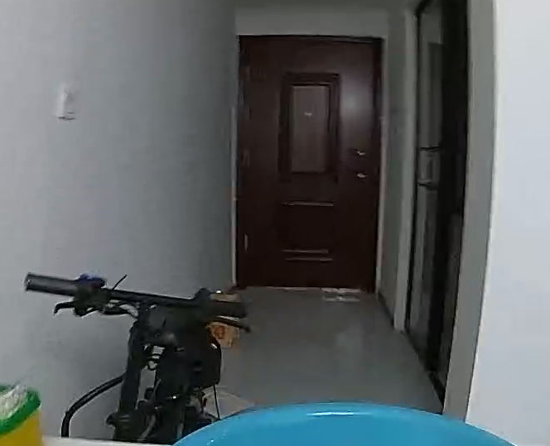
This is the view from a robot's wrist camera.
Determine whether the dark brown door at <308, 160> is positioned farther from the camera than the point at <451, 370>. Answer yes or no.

Yes

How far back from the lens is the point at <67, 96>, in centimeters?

135.5 centimeters

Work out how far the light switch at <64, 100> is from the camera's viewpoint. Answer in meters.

1.344 meters

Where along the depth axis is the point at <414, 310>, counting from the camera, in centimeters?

315.1 centimeters

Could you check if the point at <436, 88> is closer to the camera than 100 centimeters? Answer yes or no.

No

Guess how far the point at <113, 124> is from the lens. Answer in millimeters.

1714 millimeters

